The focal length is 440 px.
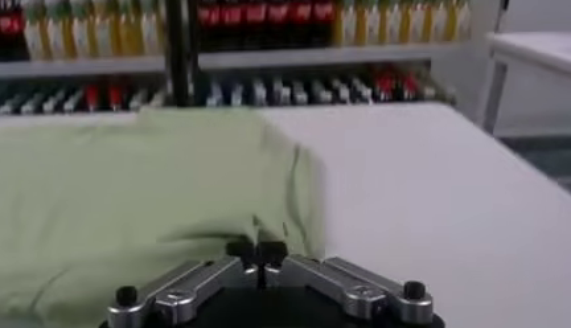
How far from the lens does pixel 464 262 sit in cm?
38.5

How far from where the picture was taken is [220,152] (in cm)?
54.5

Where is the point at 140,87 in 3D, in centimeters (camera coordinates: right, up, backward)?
(-52.5, 27.4, -153.8)

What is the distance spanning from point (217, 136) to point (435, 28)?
3.544 ft

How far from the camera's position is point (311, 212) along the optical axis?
427mm

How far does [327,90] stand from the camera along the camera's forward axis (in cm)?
153.1

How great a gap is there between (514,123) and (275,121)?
6.628 ft

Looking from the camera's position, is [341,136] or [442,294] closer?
[442,294]

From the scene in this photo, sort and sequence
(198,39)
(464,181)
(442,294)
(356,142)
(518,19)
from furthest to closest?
(518,19), (198,39), (356,142), (464,181), (442,294)

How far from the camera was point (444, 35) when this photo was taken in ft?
4.681

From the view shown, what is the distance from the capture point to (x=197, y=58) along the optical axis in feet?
4.345

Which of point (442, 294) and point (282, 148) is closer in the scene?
point (442, 294)

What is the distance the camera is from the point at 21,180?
18.78 inches

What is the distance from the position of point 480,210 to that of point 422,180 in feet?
0.239

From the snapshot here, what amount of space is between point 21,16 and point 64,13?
0.410 feet

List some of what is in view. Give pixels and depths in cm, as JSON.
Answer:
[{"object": "shirt", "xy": [56, 216], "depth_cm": 41.7}]

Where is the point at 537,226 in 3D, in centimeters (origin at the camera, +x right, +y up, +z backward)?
(23.5, -5.9, -43.4)

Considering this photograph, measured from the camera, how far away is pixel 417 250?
1.303 feet
